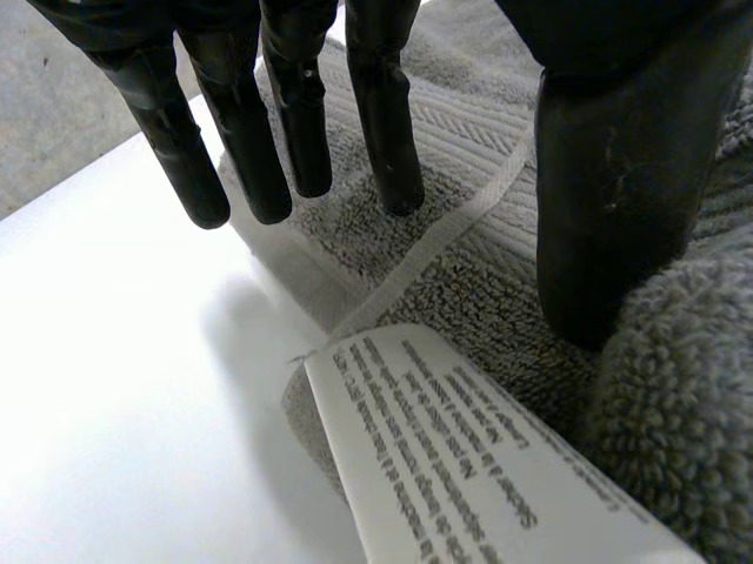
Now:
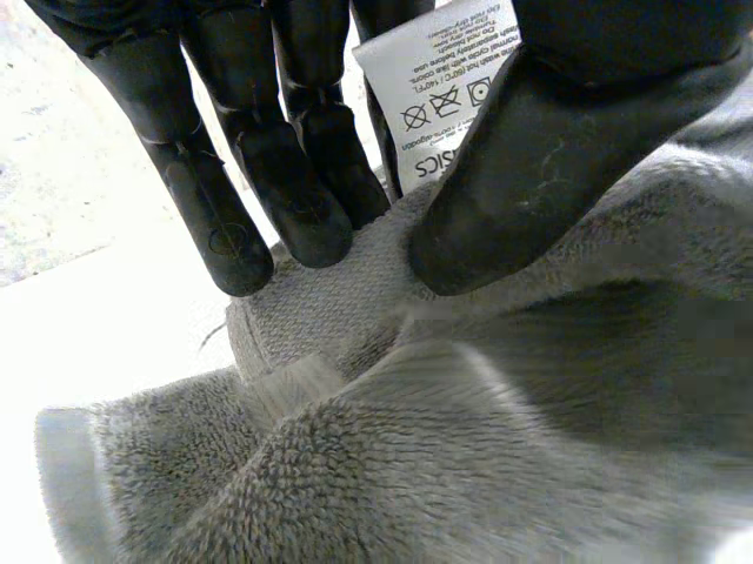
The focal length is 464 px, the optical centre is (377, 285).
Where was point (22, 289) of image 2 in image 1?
[96, 168]
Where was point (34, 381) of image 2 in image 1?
[138, 224]
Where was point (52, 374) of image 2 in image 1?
[150, 217]
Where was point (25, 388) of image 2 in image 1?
[133, 230]
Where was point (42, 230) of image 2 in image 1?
[96, 113]
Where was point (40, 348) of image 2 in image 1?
[132, 203]
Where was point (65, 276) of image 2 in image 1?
[128, 151]
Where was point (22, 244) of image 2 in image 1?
[84, 129]
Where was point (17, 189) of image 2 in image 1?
[65, 75]
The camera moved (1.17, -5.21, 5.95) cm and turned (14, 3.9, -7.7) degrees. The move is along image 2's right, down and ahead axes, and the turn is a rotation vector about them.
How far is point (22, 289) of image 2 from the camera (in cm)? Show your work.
Same point in image 1: (96, 168)
Lens distortion: small
With the camera's turn undone = (96, 168) rotated by (-14, -3.9, 7.7) degrees = (75, 243)
Disparity in x = 75 - 22 = 53 px
Pixels from centre = 75 - 377 = -302 px
Depth = (focal length * move right - pixels from centre * move ahead) / disparity = (464 * 1.17 - (-302) * 5.95) / 53 = (542.88 - (-1796.9)) / 53 = 2339.78 / 53 = 44.1 cm
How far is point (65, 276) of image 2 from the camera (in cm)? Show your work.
Same point in image 1: (128, 151)
Lens distortion: small
With the camera's turn undone = (128, 151) rotated by (-14, -3.9, 7.7) degrees = (112, 231)
Disparity in x = 112 - 65 = 47 px
Pixels from centre = 112 - 377 = -265 px
Depth = (focal length * move right - pixels from centre * move ahead) / disparity = (464 * 1.17 - (-265) * 5.95) / 47 = (542.88 - (-1576.75)) / 47 = 2119.63 / 47 = 45.1 cm
